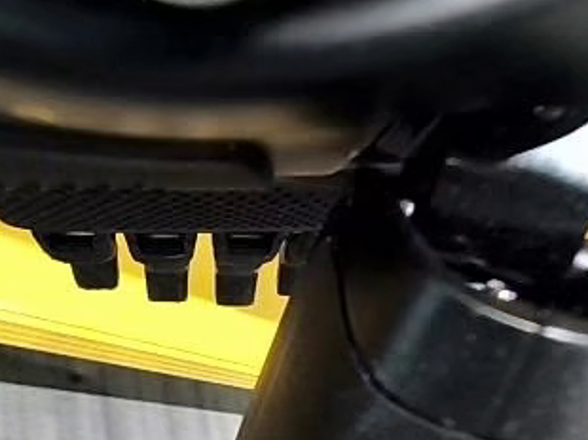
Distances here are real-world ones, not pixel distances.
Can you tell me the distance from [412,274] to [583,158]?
0.02 m

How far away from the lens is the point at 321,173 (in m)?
0.07

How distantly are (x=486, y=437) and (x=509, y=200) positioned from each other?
2.8 centimetres

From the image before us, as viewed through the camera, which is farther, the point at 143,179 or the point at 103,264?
the point at 103,264

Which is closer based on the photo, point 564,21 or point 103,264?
point 564,21

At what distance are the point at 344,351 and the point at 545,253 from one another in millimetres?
27

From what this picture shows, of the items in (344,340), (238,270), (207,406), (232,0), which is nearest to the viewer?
(232,0)

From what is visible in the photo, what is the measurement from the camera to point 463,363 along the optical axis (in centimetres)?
6.8

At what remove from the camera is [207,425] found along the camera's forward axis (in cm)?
79.1

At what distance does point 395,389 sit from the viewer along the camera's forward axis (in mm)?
69

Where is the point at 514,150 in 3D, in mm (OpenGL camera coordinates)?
(24, 7, -70)

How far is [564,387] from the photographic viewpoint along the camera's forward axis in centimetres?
6.8

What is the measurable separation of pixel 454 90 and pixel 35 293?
51.8cm

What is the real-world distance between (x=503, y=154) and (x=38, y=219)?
6.7 centimetres

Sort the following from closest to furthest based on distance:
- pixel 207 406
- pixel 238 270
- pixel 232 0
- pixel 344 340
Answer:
1. pixel 232 0
2. pixel 344 340
3. pixel 238 270
4. pixel 207 406

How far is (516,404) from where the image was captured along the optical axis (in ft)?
0.22

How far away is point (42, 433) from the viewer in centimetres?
60.4

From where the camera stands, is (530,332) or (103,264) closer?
(530,332)

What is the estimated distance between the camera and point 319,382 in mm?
74

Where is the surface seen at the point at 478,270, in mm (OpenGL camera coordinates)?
(22, -7, -74)

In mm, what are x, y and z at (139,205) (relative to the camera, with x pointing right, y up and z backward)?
(-24, 2, -88)

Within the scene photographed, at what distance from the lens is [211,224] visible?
93mm
